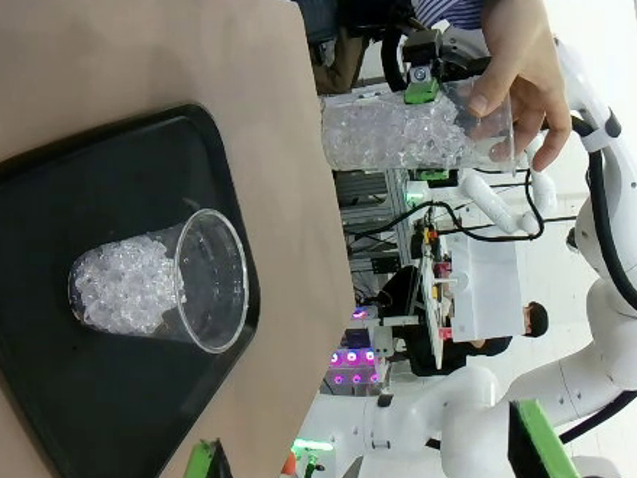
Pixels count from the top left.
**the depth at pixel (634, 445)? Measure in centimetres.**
253.1 centimetres

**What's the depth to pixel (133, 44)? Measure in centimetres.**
42.3 centimetres

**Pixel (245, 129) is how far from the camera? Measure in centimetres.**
63.1 centimetres

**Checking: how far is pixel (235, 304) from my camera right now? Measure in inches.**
14.3 inches

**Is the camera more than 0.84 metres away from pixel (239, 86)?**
No

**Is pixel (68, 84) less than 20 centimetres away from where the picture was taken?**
No

